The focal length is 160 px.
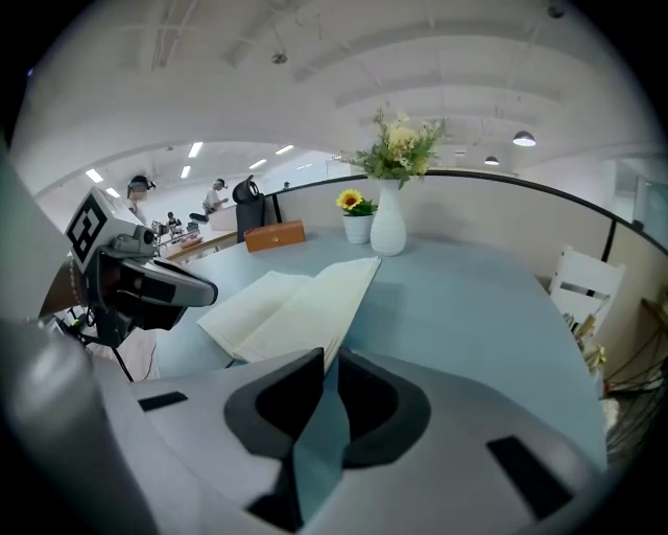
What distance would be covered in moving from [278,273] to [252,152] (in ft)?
18.301

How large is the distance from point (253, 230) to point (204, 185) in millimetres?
5374

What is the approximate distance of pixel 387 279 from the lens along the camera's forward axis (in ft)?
1.038

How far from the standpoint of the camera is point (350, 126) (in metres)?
3.519

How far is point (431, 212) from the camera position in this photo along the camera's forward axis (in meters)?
0.530

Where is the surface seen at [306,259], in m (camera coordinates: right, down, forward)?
(-0.080, -0.034, 0.457)

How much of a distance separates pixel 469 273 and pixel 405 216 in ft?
1.235

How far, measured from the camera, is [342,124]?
10.836ft

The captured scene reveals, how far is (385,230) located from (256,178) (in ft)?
19.074

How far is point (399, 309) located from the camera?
0.234 meters

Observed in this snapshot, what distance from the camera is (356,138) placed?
391.3cm

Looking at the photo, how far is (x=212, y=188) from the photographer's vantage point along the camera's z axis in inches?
91.44

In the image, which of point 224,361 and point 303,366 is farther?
point 224,361

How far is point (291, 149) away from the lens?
440.4 cm

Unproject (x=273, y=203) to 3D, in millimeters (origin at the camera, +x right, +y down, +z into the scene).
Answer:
(-416, -475, 1009)

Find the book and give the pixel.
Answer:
(293, 303)

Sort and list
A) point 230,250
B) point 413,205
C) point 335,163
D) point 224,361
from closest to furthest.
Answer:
point 224,361 < point 413,205 < point 230,250 < point 335,163

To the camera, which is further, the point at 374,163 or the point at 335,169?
the point at 335,169
